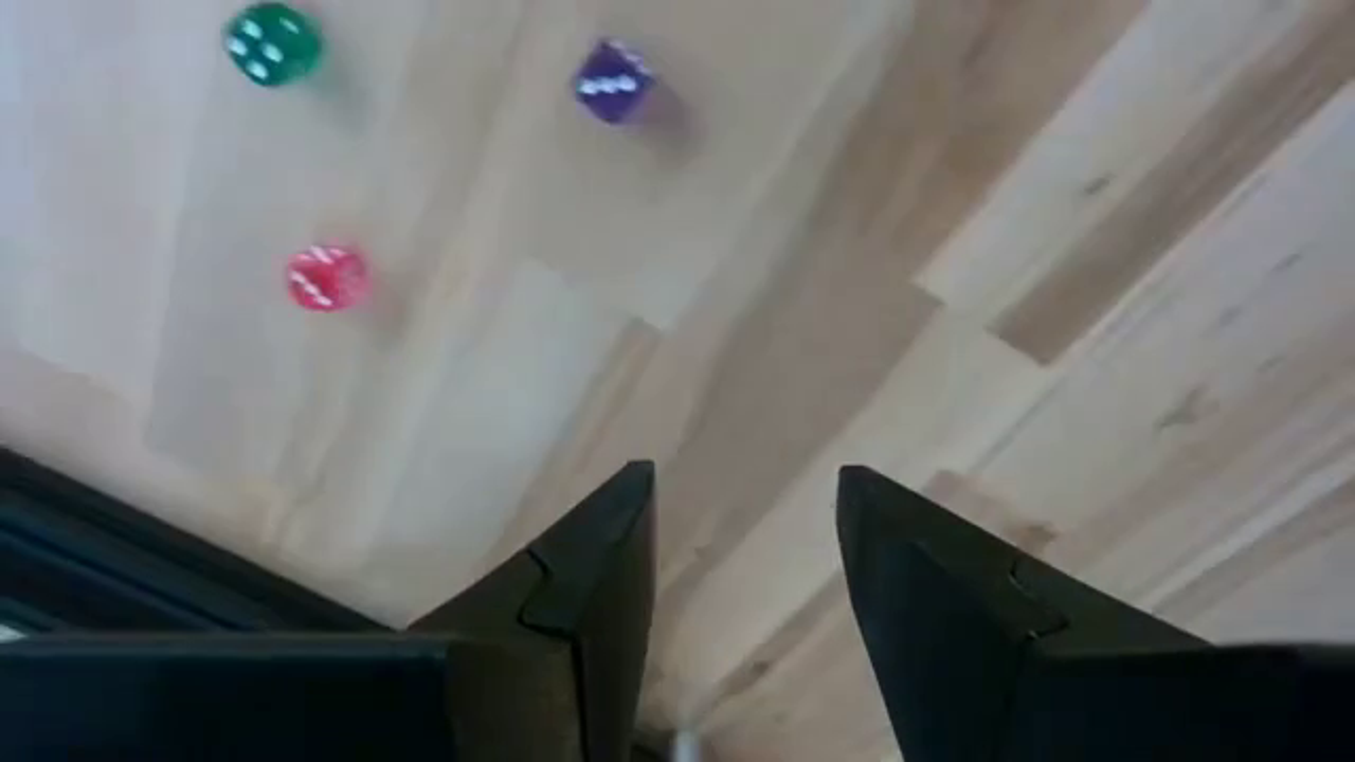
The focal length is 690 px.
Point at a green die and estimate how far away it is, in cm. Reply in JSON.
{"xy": [276, 45], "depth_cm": 15.3}
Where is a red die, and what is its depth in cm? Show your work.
Location: (327, 267)
Endpoints: (328, 246), (328, 310)
Size in pixels = 310 − 246 = 64 px
Actual size ≈ 1.8 cm
Depth = focal length × actual size / size in pixels = 690 × 1.8 / 64 = 19.4 cm
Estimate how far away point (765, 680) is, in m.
0.26
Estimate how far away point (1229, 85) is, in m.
0.14
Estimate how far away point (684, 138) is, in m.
0.16
